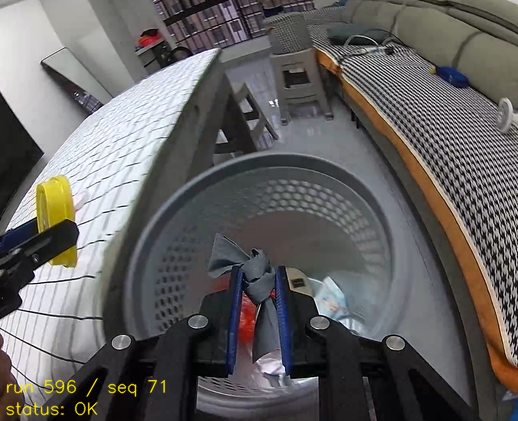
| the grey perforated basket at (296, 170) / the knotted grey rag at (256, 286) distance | 0.180 m |
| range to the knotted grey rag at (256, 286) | 0.119 m |
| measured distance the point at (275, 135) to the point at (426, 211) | 1.115 m |
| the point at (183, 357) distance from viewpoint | 0.060 m |
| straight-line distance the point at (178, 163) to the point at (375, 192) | 0.308 m |
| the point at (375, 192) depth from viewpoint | 0.193 m |
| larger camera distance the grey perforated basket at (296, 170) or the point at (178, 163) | the point at (178, 163) |
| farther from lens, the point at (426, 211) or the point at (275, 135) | the point at (275, 135) |
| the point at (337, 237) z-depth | 0.294 m |
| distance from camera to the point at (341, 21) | 2.011 m |
